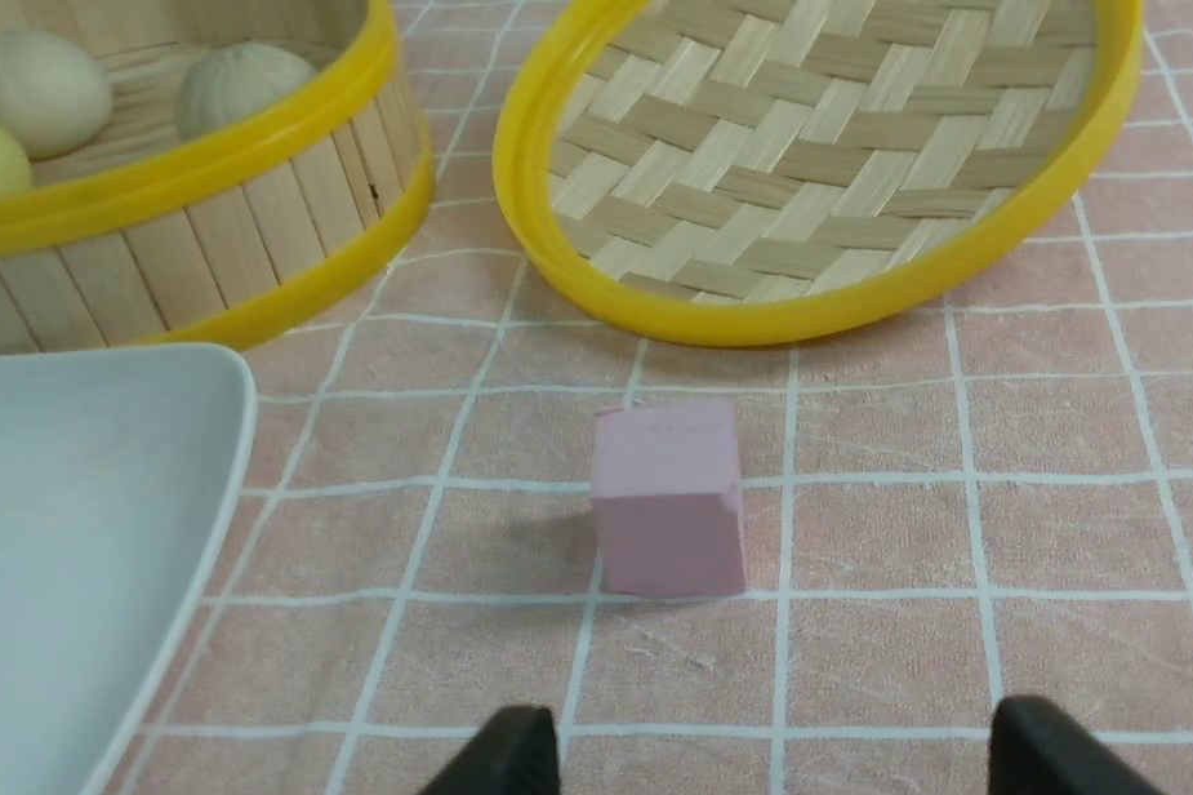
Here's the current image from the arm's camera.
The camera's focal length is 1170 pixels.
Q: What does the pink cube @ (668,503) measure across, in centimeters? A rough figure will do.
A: 3 cm or so.
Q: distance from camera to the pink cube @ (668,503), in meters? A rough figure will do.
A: About 0.27 m.
